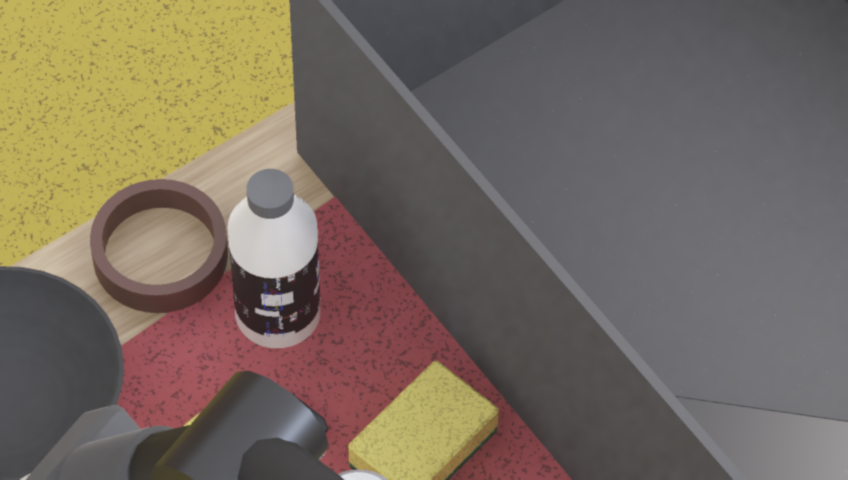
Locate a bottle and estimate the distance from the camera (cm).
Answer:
(274, 262), 202.6 cm

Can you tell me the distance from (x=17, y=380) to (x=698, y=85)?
0.524 metres

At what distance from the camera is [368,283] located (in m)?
2.145

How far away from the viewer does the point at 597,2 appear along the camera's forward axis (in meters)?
2.269

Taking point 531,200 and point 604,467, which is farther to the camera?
point 531,200

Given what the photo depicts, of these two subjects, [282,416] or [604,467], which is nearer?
[282,416]

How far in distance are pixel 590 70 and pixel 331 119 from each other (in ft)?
0.750

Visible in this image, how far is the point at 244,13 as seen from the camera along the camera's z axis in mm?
3027

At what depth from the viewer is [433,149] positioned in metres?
1.964

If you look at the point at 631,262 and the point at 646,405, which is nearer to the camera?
the point at 646,405

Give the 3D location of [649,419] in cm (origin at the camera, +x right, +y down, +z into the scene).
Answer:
(13.5, 10.8, 188.9)

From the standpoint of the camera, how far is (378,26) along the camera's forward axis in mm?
2132

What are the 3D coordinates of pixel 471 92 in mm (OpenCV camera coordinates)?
(34, -104, 2227)

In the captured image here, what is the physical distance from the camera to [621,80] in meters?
2.233

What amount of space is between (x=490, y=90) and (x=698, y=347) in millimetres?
249

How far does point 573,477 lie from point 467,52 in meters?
0.343

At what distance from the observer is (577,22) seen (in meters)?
2.259

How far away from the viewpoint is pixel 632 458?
194.9 cm
